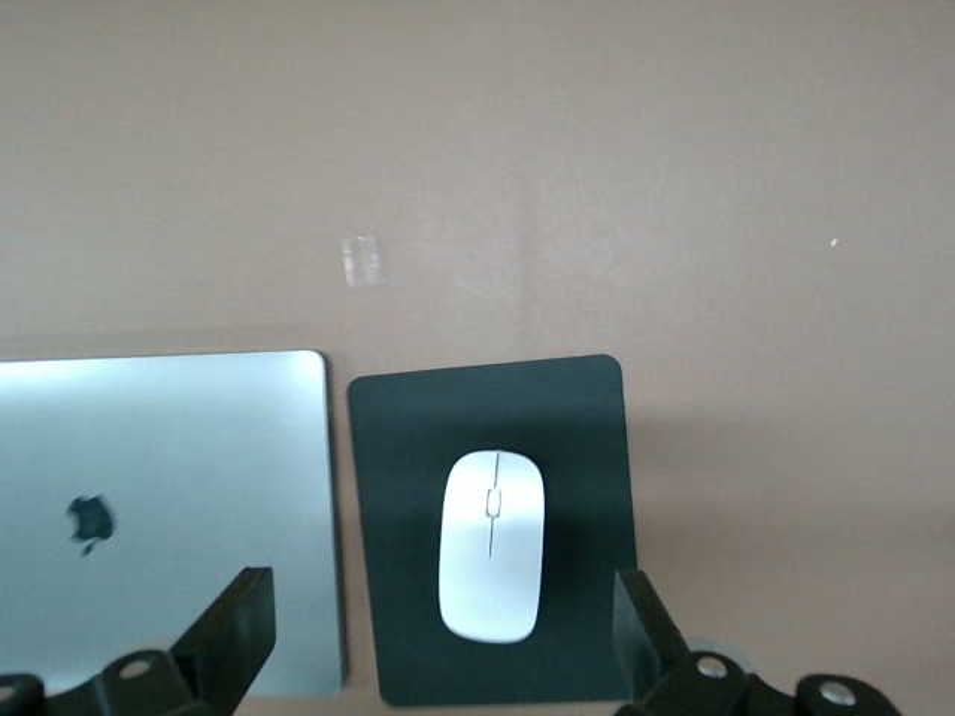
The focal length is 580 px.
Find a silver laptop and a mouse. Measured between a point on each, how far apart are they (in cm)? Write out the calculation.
Silver laptop: pixel (157, 476), depth ≈ 35.1 cm
Mouse: pixel (493, 513), depth ≈ 32.1 cm
Gap in the image plane ≈ 20.5 cm
Depth gap = 35.1 - 32.1 = 3.0 cm
Straight-line distance = √(gap in the image plane² + depth gap²) = √(20.5² + 3.0²) = 20.7 cm
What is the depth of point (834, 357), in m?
0.318
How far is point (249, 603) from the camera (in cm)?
13.5
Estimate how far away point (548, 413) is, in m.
0.333
